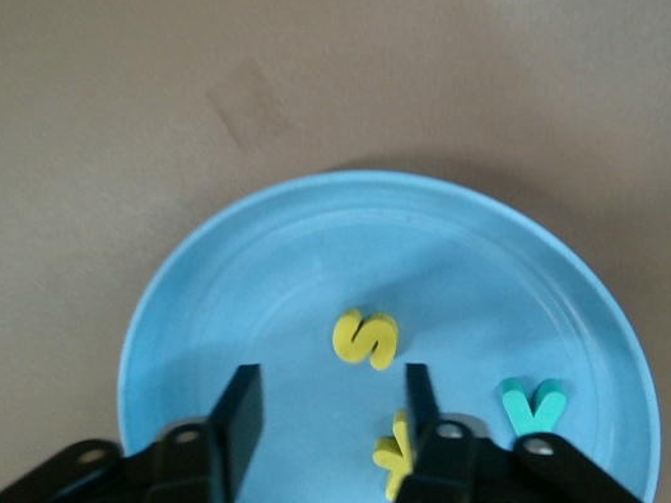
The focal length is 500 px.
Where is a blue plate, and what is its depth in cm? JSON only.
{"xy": [492, 302], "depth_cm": 18.0}
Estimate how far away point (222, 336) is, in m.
0.196
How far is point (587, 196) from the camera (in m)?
0.177
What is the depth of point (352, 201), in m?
0.176
